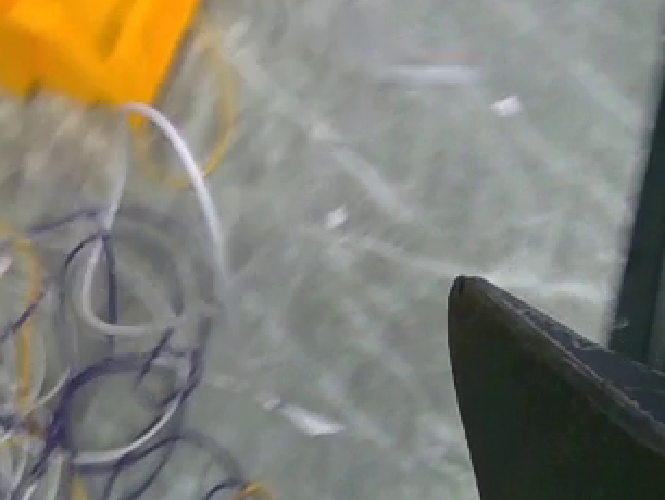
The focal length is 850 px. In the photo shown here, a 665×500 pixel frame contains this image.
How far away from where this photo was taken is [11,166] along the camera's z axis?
1.109 feet

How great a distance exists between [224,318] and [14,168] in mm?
107

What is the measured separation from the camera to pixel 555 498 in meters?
0.104

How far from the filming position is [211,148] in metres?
0.366

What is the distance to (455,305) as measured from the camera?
0.494 feet

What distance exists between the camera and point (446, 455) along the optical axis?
36.4 cm

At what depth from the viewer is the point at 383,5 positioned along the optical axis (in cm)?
41.0

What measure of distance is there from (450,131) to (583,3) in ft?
0.365

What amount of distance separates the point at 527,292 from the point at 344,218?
0.293ft

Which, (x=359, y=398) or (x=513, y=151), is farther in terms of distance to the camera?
(x=513, y=151)

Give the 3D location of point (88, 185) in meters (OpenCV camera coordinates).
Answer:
(-0.102, -0.027, 0.346)

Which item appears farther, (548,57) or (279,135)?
(548,57)

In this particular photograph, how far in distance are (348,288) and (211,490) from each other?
101mm

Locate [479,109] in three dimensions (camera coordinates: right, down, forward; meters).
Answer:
(0.069, -0.067, 0.411)

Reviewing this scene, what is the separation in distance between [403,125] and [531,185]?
2.64 inches

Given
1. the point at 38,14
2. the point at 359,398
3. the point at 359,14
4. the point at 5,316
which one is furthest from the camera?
the point at 359,14

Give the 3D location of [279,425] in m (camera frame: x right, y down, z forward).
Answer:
(-0.022, 0.070, 0.346)

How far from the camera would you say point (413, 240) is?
38.4 centimetres

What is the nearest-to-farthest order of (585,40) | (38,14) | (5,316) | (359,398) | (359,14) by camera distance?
(38,14) → (5,316) → (359,398) → (359,14) → (585,40)

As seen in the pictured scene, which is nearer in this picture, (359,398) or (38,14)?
(38,14)

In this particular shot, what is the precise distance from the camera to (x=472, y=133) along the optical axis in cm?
40.7

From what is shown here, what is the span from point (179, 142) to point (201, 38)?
0.054 m

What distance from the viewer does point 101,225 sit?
344 millimetres
